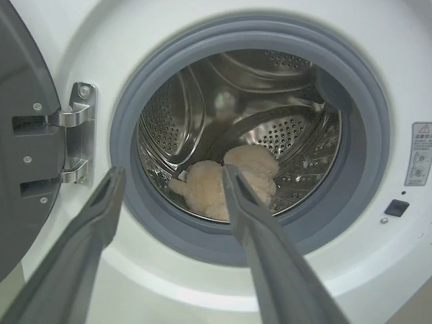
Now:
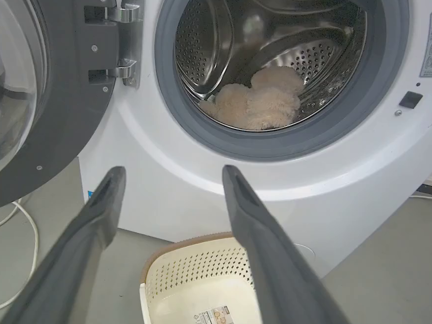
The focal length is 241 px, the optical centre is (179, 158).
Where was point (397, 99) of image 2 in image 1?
[382, 206]
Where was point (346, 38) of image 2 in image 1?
[317, 114]
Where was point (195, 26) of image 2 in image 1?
[166, 100]
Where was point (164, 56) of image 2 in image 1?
[120, 156]
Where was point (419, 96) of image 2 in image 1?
[405, 204]
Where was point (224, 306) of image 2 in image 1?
out of view
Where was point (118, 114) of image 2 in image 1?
[66, 215]
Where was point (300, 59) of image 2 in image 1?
[273, 132]
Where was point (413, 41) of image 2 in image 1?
[395, 151]
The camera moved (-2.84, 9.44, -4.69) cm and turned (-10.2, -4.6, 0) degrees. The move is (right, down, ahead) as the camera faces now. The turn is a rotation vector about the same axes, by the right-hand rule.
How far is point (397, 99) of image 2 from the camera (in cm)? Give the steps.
In image 1: (382, 206)
Lens distortion: too large to triangulate
Estimated depth ≈ 32.7 cm
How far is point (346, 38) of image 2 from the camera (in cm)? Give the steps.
In image 1: (317, 114)
Lens distortion: too large to triangulate
Estimated depth ≈ 62.2 cm
